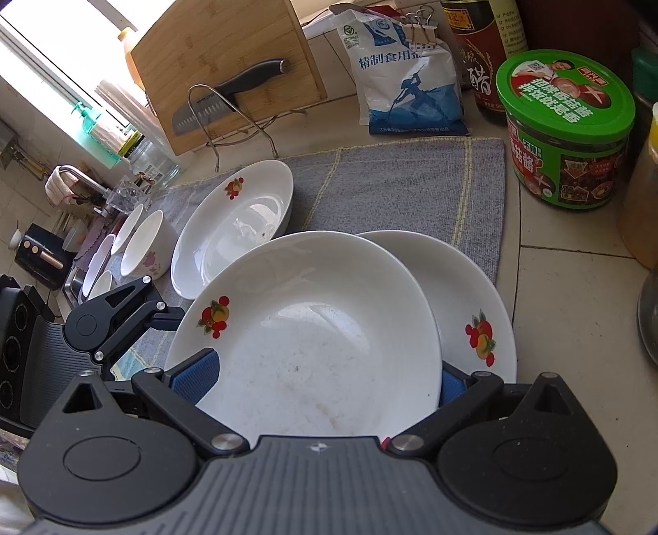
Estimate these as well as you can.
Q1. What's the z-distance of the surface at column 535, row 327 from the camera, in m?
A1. 0.147 meters

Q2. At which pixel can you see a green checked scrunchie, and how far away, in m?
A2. No green checked scrunchie in view, so I can't say.

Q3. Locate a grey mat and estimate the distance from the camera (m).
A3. column 391, row 181, 0.257 meters

